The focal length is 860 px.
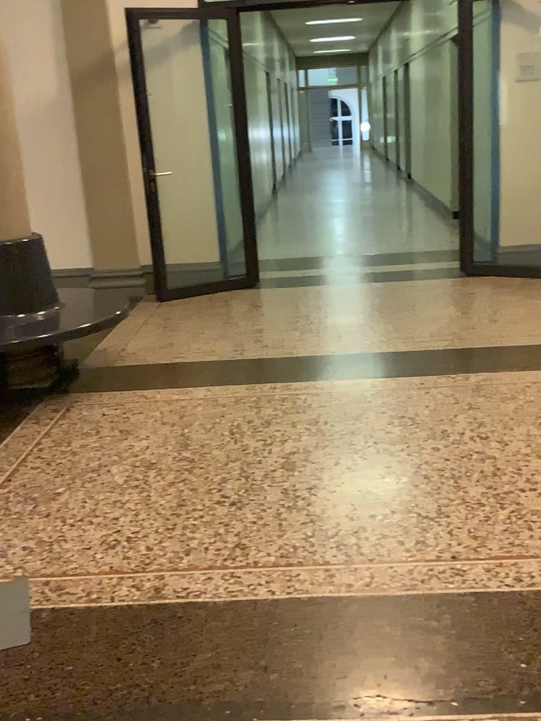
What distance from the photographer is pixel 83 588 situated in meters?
2.83

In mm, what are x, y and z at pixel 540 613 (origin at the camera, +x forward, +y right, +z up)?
(2499, 785, -734)

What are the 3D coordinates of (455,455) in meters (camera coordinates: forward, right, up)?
(3.64, 0.79, -0.40)

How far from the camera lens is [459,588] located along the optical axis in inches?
105

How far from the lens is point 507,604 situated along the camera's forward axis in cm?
255

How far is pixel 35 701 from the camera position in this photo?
2282 millimetres

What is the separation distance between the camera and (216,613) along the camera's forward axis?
104 inches

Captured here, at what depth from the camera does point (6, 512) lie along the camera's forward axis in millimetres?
3428

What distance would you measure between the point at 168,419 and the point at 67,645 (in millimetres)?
1854

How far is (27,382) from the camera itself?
192 inches

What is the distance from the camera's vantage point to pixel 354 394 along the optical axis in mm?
4457

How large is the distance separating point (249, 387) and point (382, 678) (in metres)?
2.55

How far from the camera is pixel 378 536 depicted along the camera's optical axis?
3.02 metres

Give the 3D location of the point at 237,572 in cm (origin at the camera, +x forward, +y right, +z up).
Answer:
(286, -11, -70)
